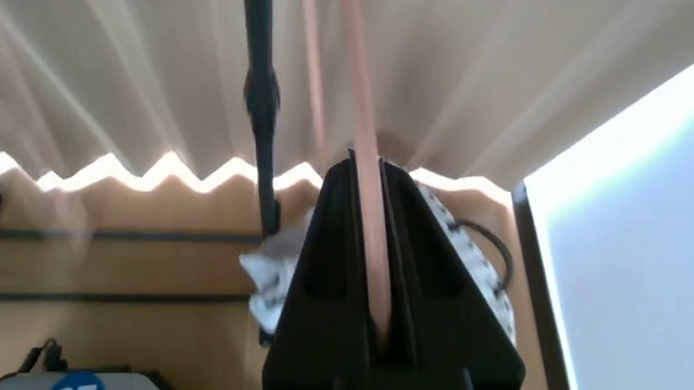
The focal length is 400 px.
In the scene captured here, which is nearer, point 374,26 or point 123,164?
point 374,26

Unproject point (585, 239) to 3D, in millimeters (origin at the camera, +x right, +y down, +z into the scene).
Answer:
(558, 104, 946)

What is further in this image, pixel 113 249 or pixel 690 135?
pixel 113 249

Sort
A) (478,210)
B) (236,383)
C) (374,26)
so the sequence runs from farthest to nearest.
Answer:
(478,210) → (236,383) → (374,26)

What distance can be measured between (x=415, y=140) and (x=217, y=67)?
0.504 metres

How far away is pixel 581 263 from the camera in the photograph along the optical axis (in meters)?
0.959

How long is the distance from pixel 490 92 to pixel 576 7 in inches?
8.96

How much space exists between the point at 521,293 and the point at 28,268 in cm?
123.1

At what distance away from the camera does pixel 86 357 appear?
0.885 metres

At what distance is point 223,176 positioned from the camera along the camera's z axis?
1.081m

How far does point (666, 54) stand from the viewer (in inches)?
28.07

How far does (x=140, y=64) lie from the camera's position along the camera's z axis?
72.4 cm

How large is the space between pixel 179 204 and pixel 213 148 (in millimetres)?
172

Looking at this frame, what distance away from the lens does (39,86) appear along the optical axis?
741 mm

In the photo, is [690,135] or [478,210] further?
[478,210]

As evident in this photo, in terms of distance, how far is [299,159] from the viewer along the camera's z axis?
3.607 ft

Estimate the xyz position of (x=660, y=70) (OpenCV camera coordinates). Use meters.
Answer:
(0.564, -0.224, 0.725)

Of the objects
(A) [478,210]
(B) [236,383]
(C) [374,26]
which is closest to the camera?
(C) [374,26]

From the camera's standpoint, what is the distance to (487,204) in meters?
1.189

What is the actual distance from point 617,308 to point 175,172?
109.4 centimetres

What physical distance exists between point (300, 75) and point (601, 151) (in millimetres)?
677

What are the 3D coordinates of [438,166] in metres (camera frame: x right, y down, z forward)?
(0.255, -0.077, 1.115)

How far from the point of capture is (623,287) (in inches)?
33.51
